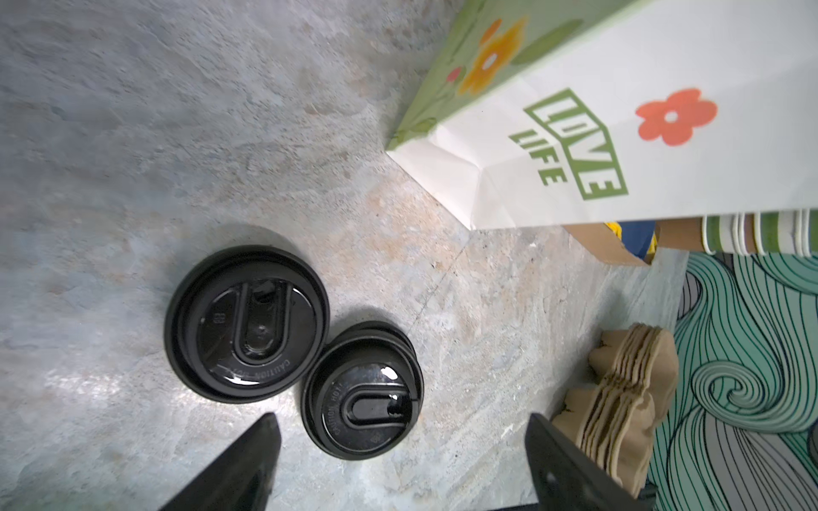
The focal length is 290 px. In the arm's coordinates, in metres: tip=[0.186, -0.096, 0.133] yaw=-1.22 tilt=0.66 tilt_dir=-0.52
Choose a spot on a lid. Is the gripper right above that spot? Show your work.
Lid: pixel (248, 311)
Spot straight below the gripper: (315, 339)
Offset right in the picture ≈ -0.038 m
Offset up in the picture ≈ 0.022 m
Picture right, in the arm's axes = (cos(yaw), sin(yaw)) = (cos(-1.22), sin(-1.22)) = (0.344, -0.939)
Picture up, in the arm's axes = (-sin(yaw), cos(yaw)) = (0.939, 0.344)
Move = offset right × picture right + offset up × picture up = -0.038 × (0.344, -0.939) + 0.022 × (0.939, 0.344) = (0.008, 0.043) m
New position = tip + move = (0.186, -0.096) + (0.008, 0.043) = (0.194, -0.053) m
Distance to move = √(0.008² + 0.043²) = 0.044 m
Lined up (within 0.02 m)? 0.044 ≥ 0.02, so no
